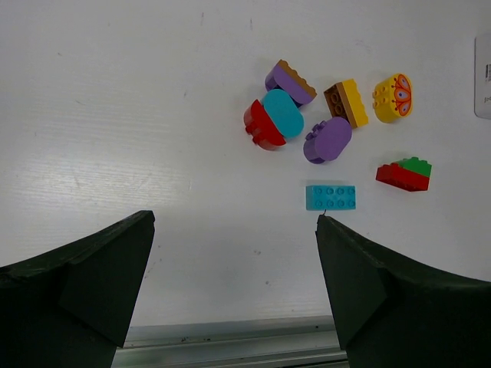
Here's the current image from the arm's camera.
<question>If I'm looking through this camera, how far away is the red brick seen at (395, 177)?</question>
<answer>403 mm</answer>
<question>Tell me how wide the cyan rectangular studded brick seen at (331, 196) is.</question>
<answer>32 mm</answer>
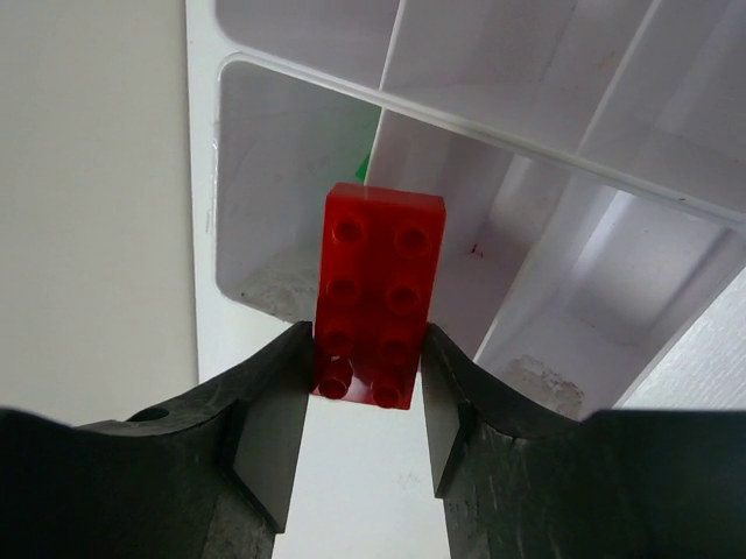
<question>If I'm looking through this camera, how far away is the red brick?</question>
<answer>130 mm</answer>
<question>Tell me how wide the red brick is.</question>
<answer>32 mm</answer>
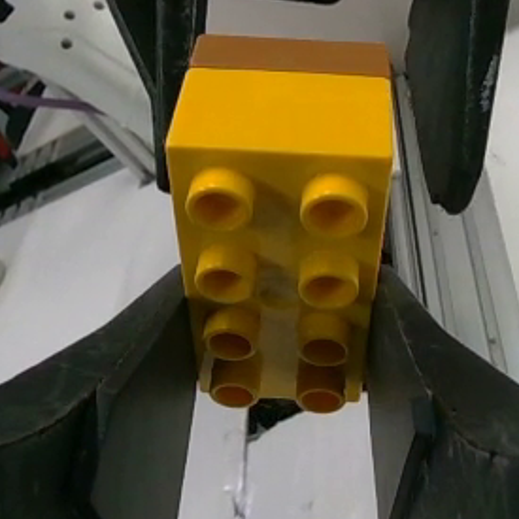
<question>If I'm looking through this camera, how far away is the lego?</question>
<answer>110 mm</answer>
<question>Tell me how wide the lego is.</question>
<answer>32 mm</answer>
